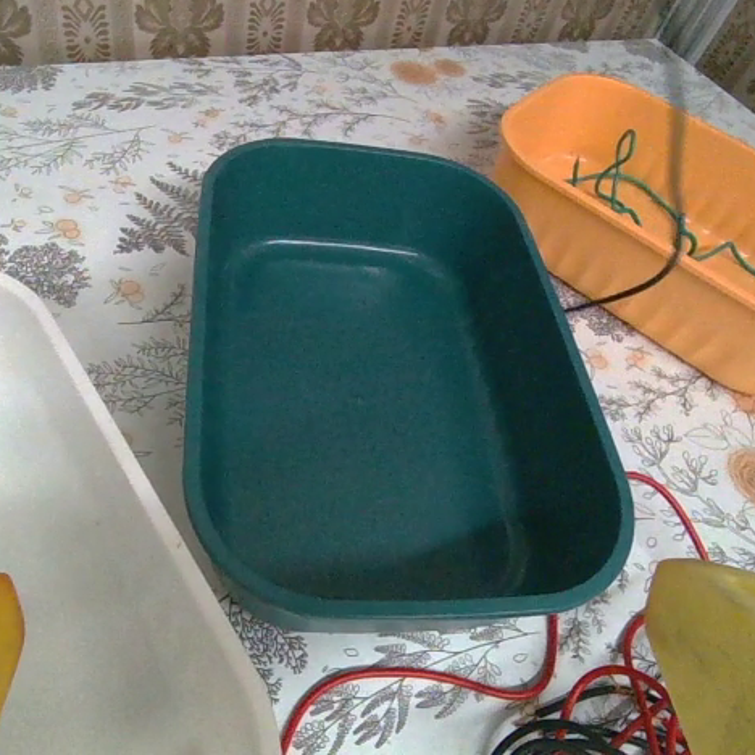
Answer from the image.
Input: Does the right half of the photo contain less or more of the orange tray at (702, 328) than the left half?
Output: more
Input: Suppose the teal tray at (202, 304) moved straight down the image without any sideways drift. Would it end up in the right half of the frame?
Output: no
